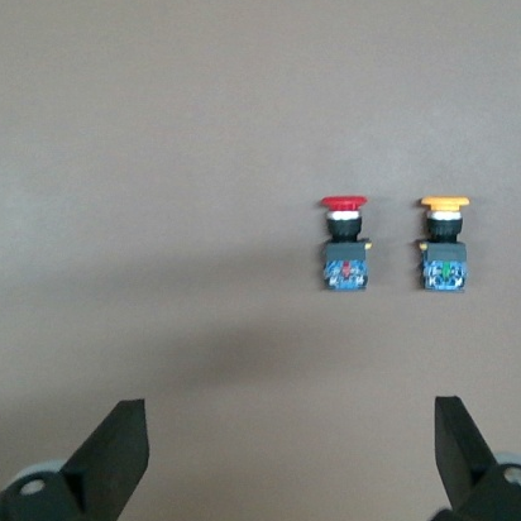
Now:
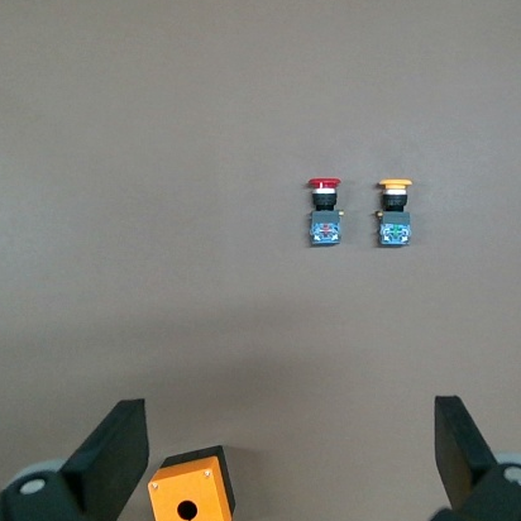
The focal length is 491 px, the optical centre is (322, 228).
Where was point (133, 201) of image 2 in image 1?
[80, 228]
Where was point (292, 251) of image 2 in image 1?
[299, 295]
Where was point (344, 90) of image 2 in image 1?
[371, 67]
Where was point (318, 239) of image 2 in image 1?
[335, 284]
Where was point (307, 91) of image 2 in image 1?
[319, 69]
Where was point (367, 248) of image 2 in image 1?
[404, 291]
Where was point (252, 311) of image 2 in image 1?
[245, 377]
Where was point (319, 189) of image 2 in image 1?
[336, 212]
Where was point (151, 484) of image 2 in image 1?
out of view
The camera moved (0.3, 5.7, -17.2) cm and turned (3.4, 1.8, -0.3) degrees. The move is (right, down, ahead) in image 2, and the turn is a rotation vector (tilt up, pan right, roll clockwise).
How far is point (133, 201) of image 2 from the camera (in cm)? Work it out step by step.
Match in image 1: (80, 228)
Lens distortion: small
With the camera's turn undone = (80, 228) rotated by (-3.4, -1.8, 0.3) degrees = (60, 256)
Disparity in x = 60 - 133 = -73 px
Pixels from centre = 60 - 322 = -262 px
Depth = (focal length * move right - pixels from centre * move ahead) / disparity = (491 * 0.3 - (-262) * (-17.2)) / (-73) = (147.3 - 4506.4) / (-73) = -4359.1 / (-73) = 59.7 cm
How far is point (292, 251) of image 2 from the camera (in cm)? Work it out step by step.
Match in image 1: (299, 295)
Lens distortion: small
With the camera's turn undone = (299, 295) rotated by (-3.4, -1.8, 0.3) degrees = (283, 325)
Disparity in y = 325 - 251 = 74 px
Pixels from centre = 325 - 228 = 97 px
Depth = (focal length * move down - pixels from centre * move ahead) / disparity = (491 * 5.7 - 97 * (-17.2)) / 74 = (2798.7 - (-1668.4)) / 74 = 4467.1 / 74 = 60.4 cm
